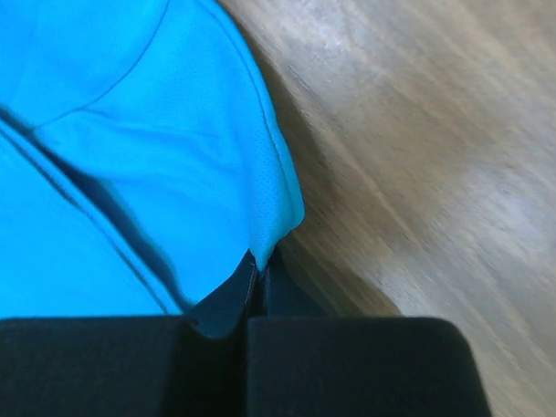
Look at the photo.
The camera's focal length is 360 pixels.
Input: Estimate the distance between the camera and the point at (143, 233).
Output: I'd say 17.2 cm.
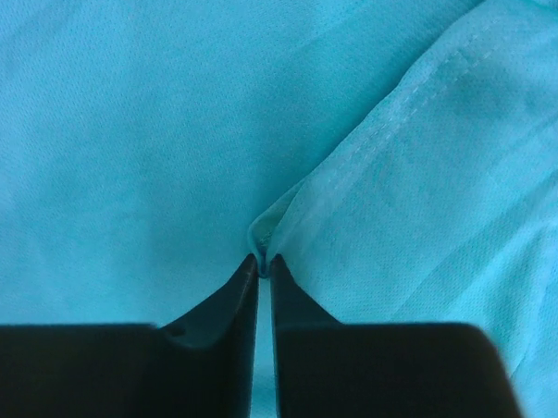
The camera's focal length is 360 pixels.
Input: Estimate the distance between the camera and the point at (14, 24).
Output: I'd say 11.8 cm.
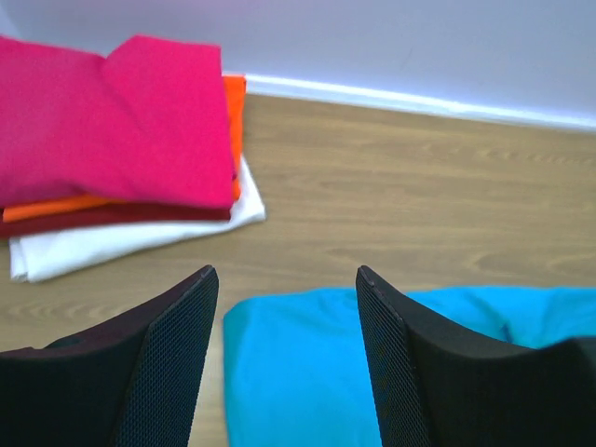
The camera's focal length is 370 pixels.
Input: Estimate the distance between the camera and the point at (440, 380).
Output: I'd say 6.0 cm.
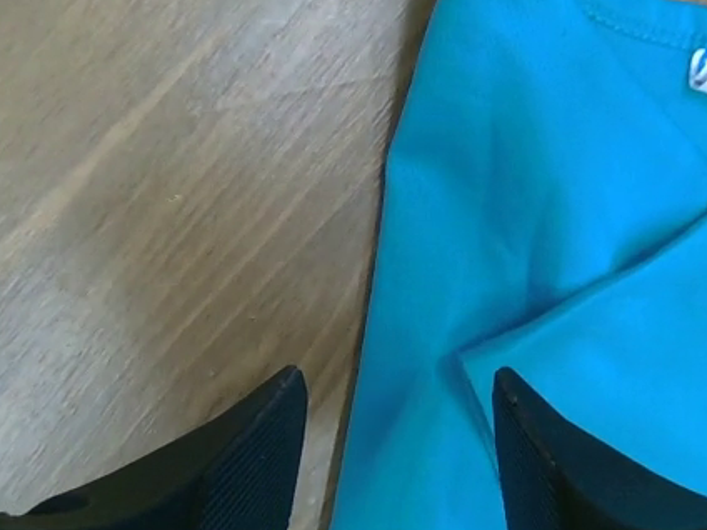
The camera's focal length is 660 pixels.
Input: Estimate the distance between the camera and the point at (589, 184).
Output: I'd say 17.1 cm.
